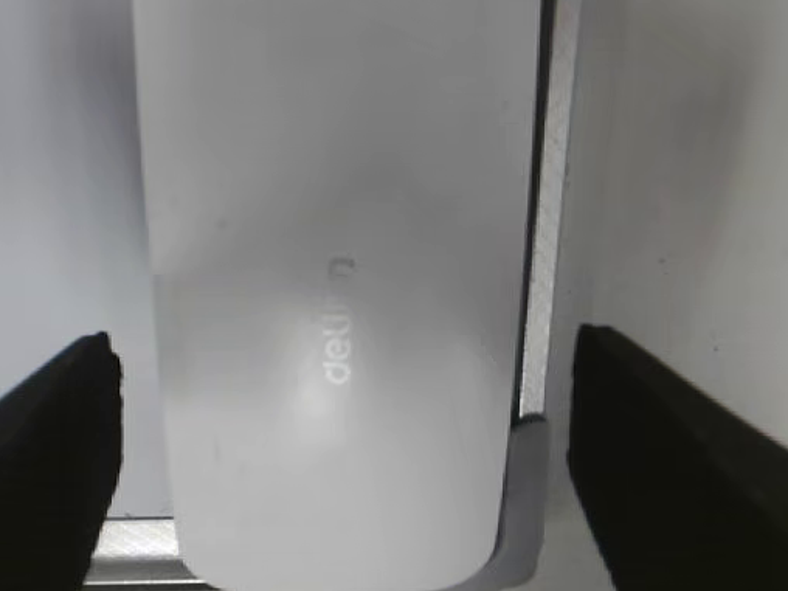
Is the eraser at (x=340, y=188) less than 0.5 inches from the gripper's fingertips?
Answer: No
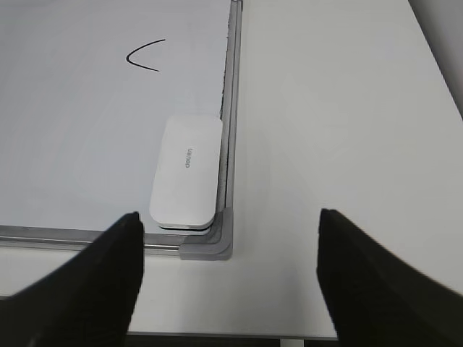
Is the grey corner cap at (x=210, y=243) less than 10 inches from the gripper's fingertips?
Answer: Yes
